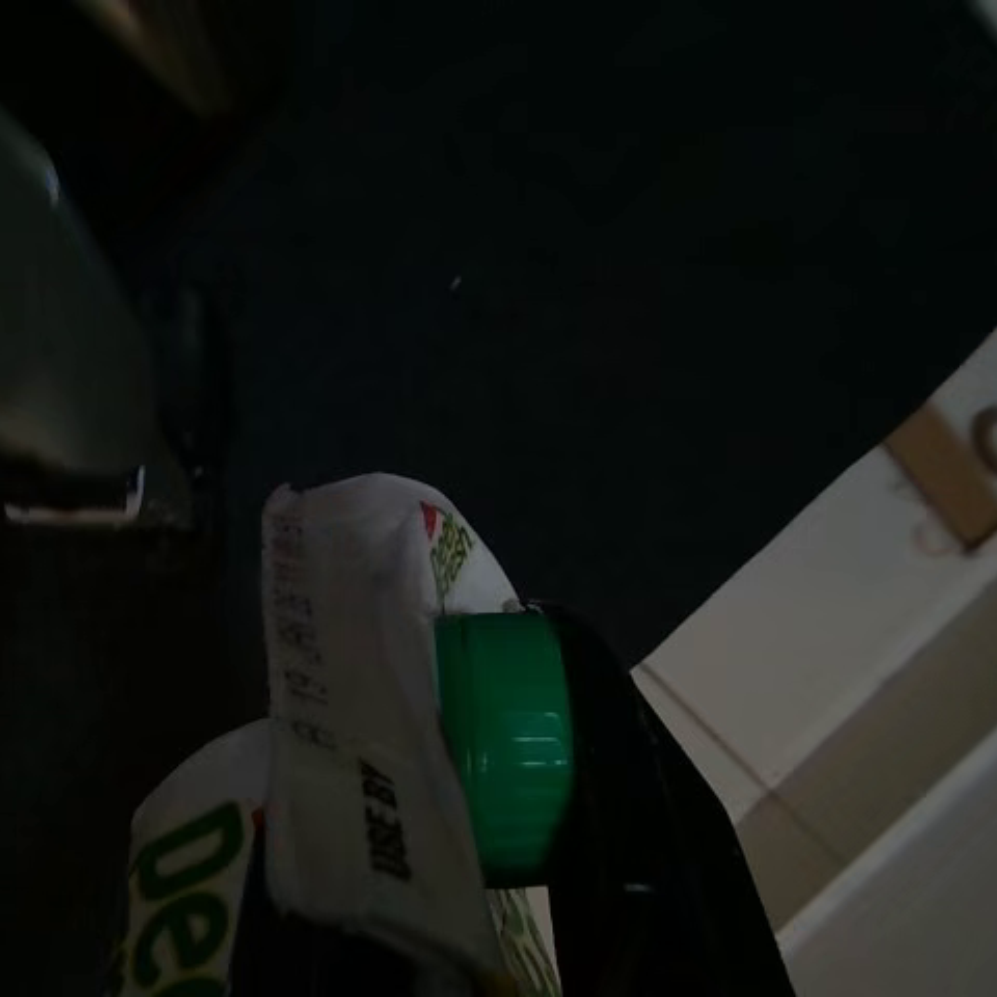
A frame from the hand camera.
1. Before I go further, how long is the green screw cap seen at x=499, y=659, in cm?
2.3 cm.
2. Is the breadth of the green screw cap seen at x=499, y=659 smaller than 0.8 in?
Yes.
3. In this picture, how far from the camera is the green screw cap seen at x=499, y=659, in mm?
75 mm.
